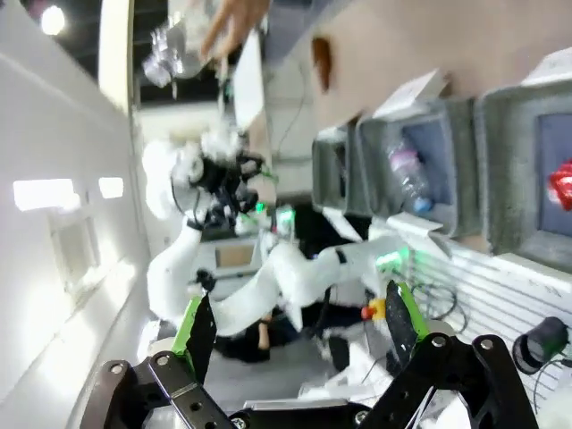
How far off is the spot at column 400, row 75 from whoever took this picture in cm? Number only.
61.4
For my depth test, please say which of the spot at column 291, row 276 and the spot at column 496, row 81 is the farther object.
spot at column 291, row 276
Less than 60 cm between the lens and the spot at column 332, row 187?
nope
